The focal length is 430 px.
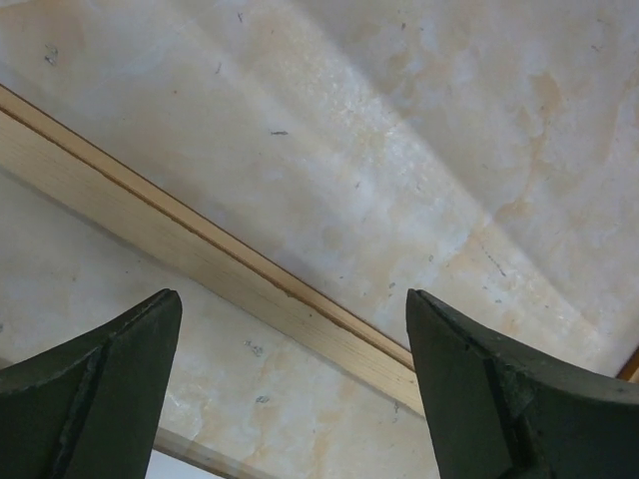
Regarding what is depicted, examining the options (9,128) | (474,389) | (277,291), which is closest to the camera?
(474,389)

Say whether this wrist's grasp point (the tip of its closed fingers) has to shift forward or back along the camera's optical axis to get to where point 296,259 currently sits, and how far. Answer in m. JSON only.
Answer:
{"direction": "forward", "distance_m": 0.034}

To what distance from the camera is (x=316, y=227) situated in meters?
0.182

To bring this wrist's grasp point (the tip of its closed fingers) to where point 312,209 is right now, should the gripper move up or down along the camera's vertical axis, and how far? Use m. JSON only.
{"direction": "up", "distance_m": 0.032}

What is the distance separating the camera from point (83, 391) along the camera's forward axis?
7.5 cm

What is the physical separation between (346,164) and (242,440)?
0.132 meters

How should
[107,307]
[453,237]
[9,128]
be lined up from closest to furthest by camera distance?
[9,128] < [107,307] < [453,237]

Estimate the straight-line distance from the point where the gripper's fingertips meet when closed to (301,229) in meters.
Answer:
0.039

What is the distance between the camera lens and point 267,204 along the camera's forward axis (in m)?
0.173

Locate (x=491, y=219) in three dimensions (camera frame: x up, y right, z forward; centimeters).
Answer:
(1.0, 8.1, 20.8)

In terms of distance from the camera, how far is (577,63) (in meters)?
0.204

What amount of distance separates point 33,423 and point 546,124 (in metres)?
0.223

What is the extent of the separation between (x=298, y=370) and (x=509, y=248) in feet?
0.387

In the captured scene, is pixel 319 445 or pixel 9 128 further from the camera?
pixel 319 445

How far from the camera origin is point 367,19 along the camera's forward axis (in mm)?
170

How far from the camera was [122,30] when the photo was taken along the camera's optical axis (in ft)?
0.473

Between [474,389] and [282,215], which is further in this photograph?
[282,215]

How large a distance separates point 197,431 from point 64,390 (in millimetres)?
131

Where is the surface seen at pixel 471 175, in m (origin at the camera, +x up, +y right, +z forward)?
(0.029, 0.069, 0.200)

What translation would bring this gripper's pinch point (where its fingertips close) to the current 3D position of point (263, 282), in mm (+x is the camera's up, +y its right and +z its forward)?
(1, -14, 31)

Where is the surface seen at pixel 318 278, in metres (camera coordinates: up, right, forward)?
(-0.017, -0.001, 0.187)

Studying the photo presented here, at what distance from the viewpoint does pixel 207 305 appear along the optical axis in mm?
175

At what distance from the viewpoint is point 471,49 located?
0.186 meters

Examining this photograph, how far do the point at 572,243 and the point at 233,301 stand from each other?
174mm

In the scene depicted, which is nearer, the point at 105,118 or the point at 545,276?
the point at 105,118

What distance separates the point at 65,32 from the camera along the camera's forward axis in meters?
0.139

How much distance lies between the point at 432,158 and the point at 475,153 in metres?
0.022
